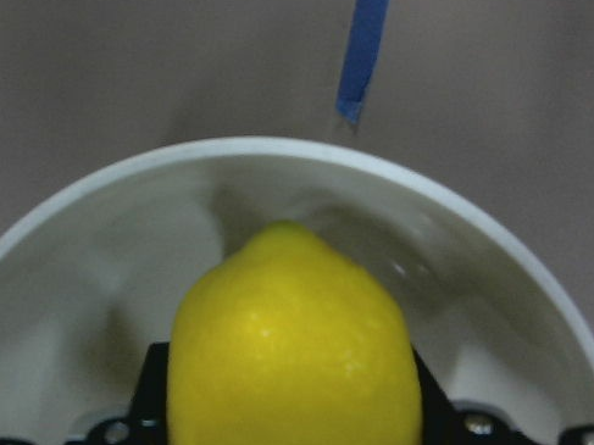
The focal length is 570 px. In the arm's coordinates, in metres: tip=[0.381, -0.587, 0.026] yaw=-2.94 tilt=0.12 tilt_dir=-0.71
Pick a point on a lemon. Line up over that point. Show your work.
Lemon: at (292, 365)
Where the gripper would land: (278, 371)
Offset right in the image ≈ 0.004 m
Offset up in the image ≈ 0.014 m
Image right, in the arm's axes = (cos(yaw), sin(yaw)) = (cos(-2.94), sin(-2.94)) = (-0.980, -0.200)
Image up, in the arm's axes = (-sin(yaw), cos(yaw)) = (0.200, -0.980)
Move = offset right × image right + offset up × image up = 0.004 × (-0.980, -0.200) + 0.014 × (0.200, -0.980) = (-0.001, -0.015) m
Target = tip + move = (0.381, -0.587) + (-0.001, -0.015) = (0.380, -0.602) m
Length of the move = √((-0.001)² + (-0.015)²) = 0.015 m
Lined up before moving (within 0.02 m)? 0.015 < 0.02, so yes
